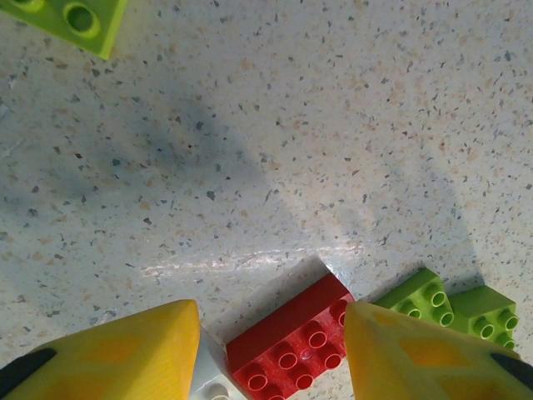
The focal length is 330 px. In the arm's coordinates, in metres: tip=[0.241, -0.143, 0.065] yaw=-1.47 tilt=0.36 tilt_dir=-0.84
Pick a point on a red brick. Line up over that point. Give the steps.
Red brick: at (291, 346)
Going straight down, the gripper lands at: (235, 245)
Error right in the picture ≈ 0.022 m
Error up in the picture ≈ -0.045 m
Picture right, in the arm's axes = (cos(yaw), sin(yaw)) = (cos(-1.47), sin(-1.47)) = (0.101, -0.995)
Picture up, in the arm's axes = (-sin(yaw), cos(yaw)) = (0.995, 0.101)
Move = error right × picture right + error up × picture up = 0.022 × (0.101, -0.995) + (-0.045) × (0.995, 0.101) = (-0.043, -0.026) m
Target = tip + move = (0.241, -0.143) + (-0.043, -0.026) = (0.198, -0.169) m
Distance to move = √((-0.043)² + (-0.026)²) = 0.050 m
Lined up before moving (within 0.02 m)? 0.050 ≥ 0.02, so no
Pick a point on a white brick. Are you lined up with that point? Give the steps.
White brick: at (212, 379)
Going straight down, the gripper lands at: (235, 245)
Error right in the picture ≈ -0.015 m
Error up in the picture ≈ -0.055 m
Picture right, in the arm's axes = (cos(yaw), sin(yaw)) = (cos(-1.47), sin(-1.47)) = (0.101, -0.995)
Picture up, in the arm's axes = (-sin(yaw), cos(yaw)) = (0.995, 0.101)
Move = error right × picture right + error up × picture up = -0.015 × (0.101, -0.995) + (-0.055) × (0.995, 0.101) = (-0.056, 0.009) m
Target = tip + move = (0.241, -0.143) + (-0.056, 0.009) = (0.185, -0.134) m
Distance to move = √((-0.056)² + 0.009²) = 0.057 m
Lined up (within 0.02 m)? 0.057 ≥ 0.02, so no
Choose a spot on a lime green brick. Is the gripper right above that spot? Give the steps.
Lime green brick: at (454, 304)
Going straight down, the gripper lands at: (235, 245)
Error right in the picture ≈ 0.123 m
Error up in the picture ≈ -0.048 m
Picture right, in the arm's axes = (cos(yaw), sin(yaw)) = (cos(-1.47), sin(-1.47)) = (0.101, -0.995)
Picture up, in the arm's axes = (-sin(yaw), cos(yaw)) = (0.995, 0.101)
Move = error right × picture right + error up × picture up = 0.123 × (0.101, -0.995) + (-0.048) × (0.995, 0.101) = (-0.035, -0.127) m
Target = tip + move = (0.241, -0.143) + (-0.035, -0.127) = (0.206, -0.270) m
Distance to move = √((-0.035)² + (-0.127)²) = 0.132 m
Lined up (within 0.02 m)? 0.132 ≥ 0.02, so no
